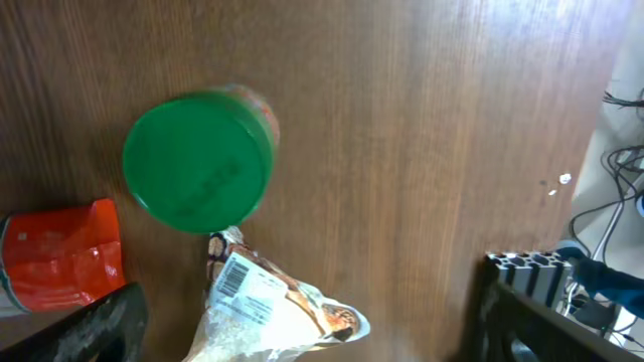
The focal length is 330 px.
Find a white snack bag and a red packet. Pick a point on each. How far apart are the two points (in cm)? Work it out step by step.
White snack bag: pixel (268, 312), depth ≈ 23.2 cm
Red packet: pixel (60, 255), depth ≈ 22.4 cm
Difference in the image plane ≈ 14.9 cm
Depth difference = 23.2 - 22.4 = 0.8 cm
Total distance = √(difference in the image plane² + depth difference²) = √(14.9² + 0.8²) = 14.9 cm
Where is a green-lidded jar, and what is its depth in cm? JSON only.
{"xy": [197, 160], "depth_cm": 15.0}
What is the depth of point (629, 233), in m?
1.288
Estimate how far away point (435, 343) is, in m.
0.314
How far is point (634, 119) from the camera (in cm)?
112.0
